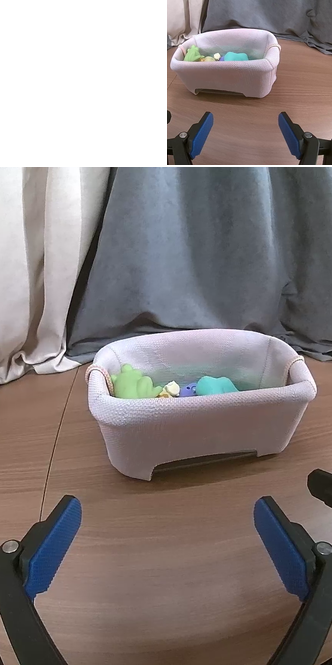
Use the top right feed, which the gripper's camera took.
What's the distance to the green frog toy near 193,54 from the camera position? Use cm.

About 21.0 centimeters.

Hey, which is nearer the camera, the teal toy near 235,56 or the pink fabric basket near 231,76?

The pink fabric basket, I think.

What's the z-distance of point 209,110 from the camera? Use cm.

I'd say 22.6 centimeters.

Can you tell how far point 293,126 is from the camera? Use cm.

I'd estimate 7.8 centimeters.

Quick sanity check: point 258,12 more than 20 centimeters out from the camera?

yes

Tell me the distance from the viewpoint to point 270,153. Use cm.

It's about 16.1 centimeters away.

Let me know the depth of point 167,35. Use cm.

Somewhere near 48.1 centimeters.

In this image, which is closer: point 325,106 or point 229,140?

I'd say point 229,140.

